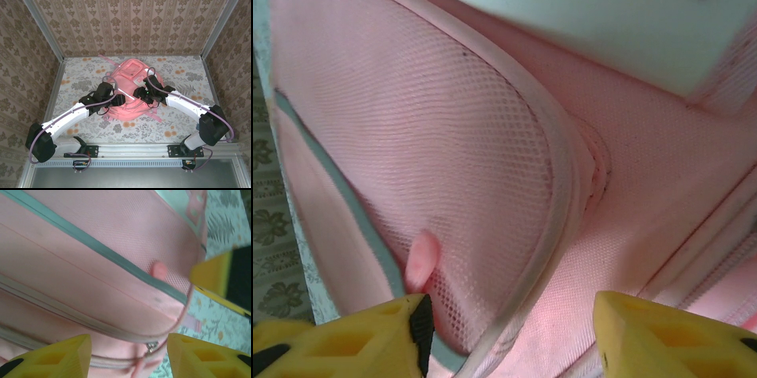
Where along the depth axis is the spot at pixel (494, 207), counting from the camera? In centimeters, please. No need to be exact. Digits only.
Answer:
10
I'm trying to tell which is farther from the camera, the spot at pixel (317, 311) or the spot at pixel (292, 351).
Answer:
spot at pixel (317, 311)
Depth of the spot at pixel (526, 81) from the viewer? In centimeters, please. No need to be exact. Digits only.
Answer:
9
Quick one: the spot at pixel (692, 111) or the spot at pixel (315, 46), which is farther out from the camera?
Answer:
spot at pixel (315, 46)
What distance is there between the spot at pixel (317, 311) and the spot at pixel (494, 207)? In centimeters, please. No need to be exact. Digits only.
Answer:
59
